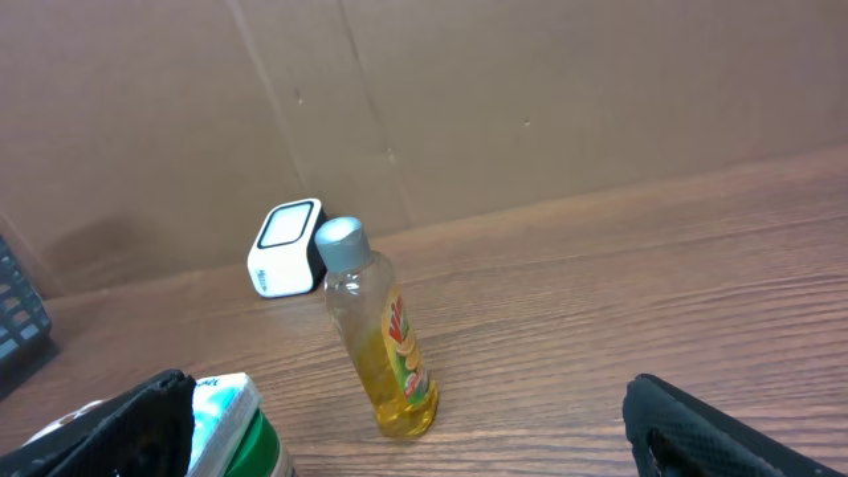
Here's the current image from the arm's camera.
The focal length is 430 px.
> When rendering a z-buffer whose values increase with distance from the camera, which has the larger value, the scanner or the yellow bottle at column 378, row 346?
The scanner
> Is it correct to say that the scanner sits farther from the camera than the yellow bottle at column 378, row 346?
Yes
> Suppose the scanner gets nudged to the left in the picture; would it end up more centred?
No
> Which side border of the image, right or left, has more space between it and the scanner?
Right
